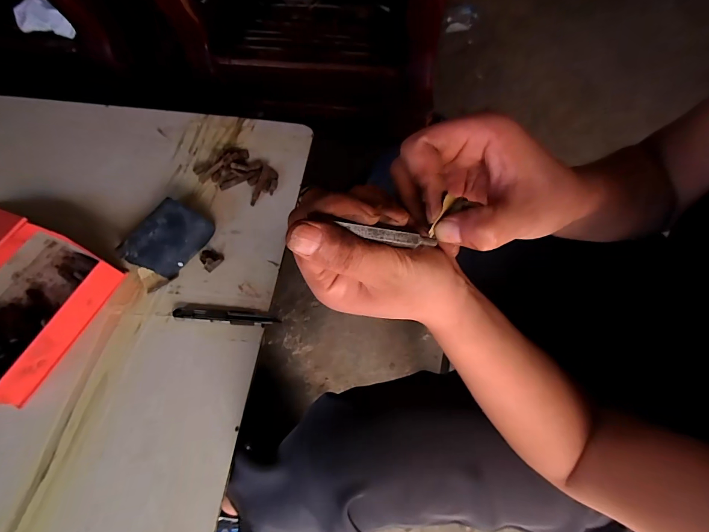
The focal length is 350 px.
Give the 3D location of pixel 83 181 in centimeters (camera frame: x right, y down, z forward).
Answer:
(-46.1, -14.4, 59.9)

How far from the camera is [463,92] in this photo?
1.257 meters

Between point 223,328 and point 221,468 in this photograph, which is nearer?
point 221,468

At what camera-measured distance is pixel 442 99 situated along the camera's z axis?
122.2cm

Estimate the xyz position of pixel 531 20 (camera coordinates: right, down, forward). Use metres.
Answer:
(0.727, -1.006, 1.443)

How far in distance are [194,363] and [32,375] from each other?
0.627ft

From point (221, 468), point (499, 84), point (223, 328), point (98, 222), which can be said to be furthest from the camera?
point (499, 84)

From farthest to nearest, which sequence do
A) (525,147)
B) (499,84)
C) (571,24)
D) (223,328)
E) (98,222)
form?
(571,24)
(499,84)
(98,222)
(223,328)
(525,147)

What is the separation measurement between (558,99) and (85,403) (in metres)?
1.516

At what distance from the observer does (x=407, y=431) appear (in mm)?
275

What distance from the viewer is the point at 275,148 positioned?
24.57 inches

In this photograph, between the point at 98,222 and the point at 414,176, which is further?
the point at 98,222

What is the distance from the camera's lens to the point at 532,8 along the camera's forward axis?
1476mm

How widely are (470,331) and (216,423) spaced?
1.172 feet

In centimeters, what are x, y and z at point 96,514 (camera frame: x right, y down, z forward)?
(-28.6, 27.6, 39.1)

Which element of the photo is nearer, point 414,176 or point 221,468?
point 414,176

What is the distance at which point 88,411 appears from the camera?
1.443ft

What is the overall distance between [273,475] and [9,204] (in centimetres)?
63.3

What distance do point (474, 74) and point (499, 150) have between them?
53.10 inches

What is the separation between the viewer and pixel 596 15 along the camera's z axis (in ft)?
5.019

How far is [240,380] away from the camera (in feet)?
1.513

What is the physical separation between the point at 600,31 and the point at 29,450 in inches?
84.55

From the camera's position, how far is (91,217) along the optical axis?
571 mm
